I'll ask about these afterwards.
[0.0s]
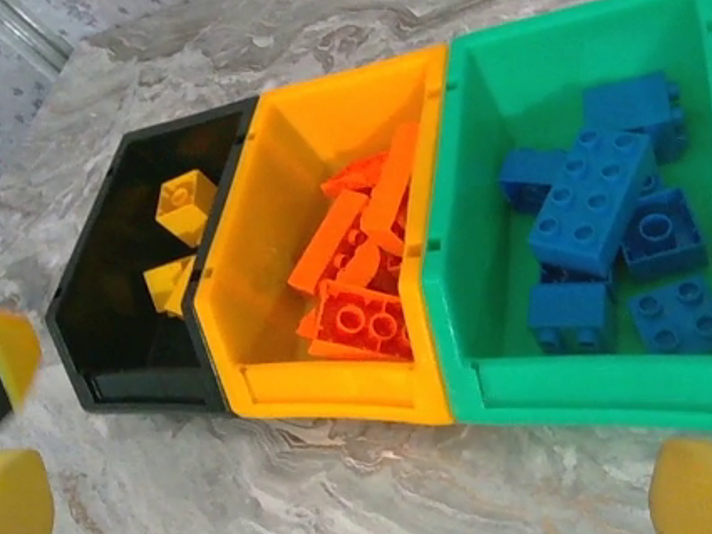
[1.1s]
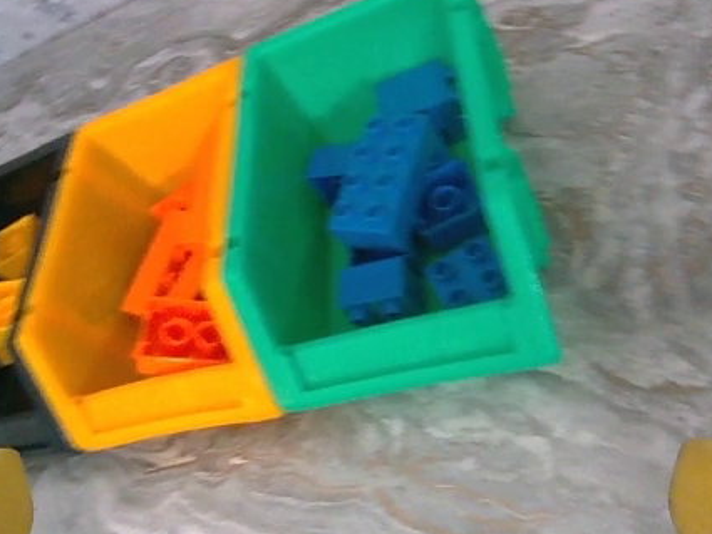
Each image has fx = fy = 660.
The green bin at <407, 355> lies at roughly 0.259 metres from the camera.
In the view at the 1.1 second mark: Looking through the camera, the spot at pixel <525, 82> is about 0.344 metres away.
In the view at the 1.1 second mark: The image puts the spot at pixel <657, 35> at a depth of 0.318 metres.
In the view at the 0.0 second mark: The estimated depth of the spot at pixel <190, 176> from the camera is 0.441 metres.
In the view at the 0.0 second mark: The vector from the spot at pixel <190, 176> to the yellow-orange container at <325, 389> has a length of 0.202 metres.
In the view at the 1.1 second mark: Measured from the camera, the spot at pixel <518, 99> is 0.341 metres away.
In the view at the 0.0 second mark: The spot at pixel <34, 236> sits 0.600 metres from the camera.
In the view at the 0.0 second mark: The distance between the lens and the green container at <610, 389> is 0.247 metres.
